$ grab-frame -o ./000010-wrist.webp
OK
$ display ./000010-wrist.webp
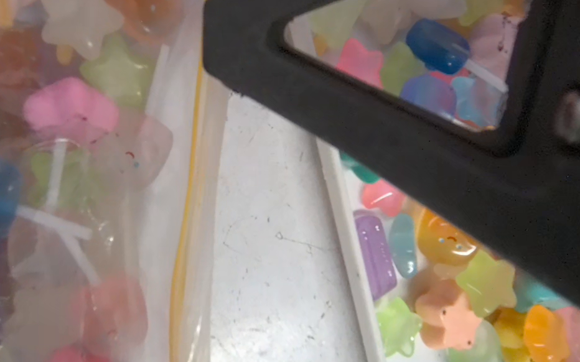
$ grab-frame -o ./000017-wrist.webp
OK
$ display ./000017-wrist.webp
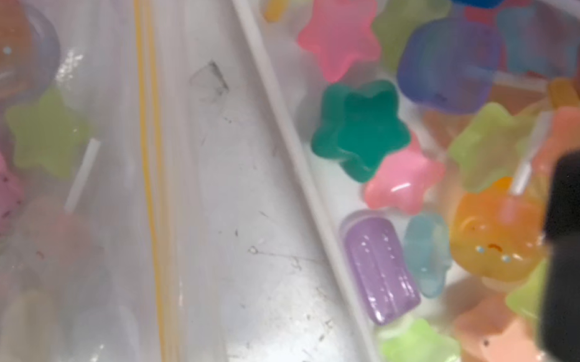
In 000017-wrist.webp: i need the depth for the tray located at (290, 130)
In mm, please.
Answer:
~111 mm
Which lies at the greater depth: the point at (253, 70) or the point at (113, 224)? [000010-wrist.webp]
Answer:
The point at (113, 224)
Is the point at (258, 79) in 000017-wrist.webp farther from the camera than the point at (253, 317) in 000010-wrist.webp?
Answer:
No
